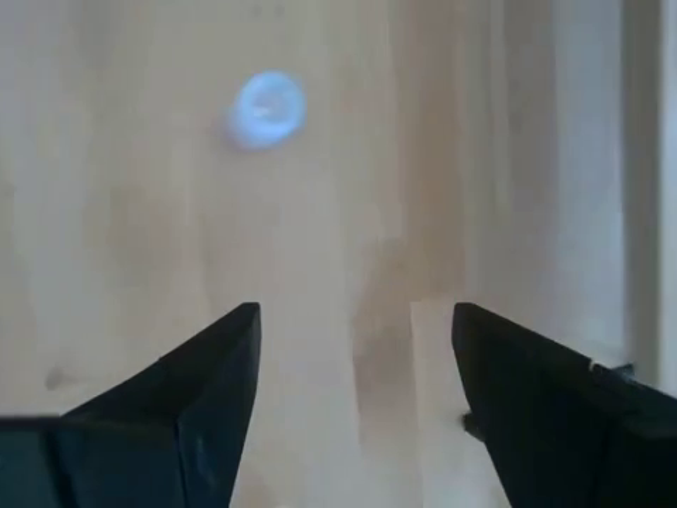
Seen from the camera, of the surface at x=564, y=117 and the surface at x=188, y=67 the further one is the surface at x=564, y=117.
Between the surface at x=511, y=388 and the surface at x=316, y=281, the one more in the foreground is the surface at x=511, y=388.
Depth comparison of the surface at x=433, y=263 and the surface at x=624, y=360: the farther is the surface at x=624, y=360.
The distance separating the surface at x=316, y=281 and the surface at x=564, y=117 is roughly 244 millimetres.
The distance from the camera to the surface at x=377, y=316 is 324 millimetres.
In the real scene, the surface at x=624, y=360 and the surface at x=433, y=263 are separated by 233 millimetres, point to point.
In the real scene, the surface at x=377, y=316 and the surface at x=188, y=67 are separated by 202 millimetres, point to point.
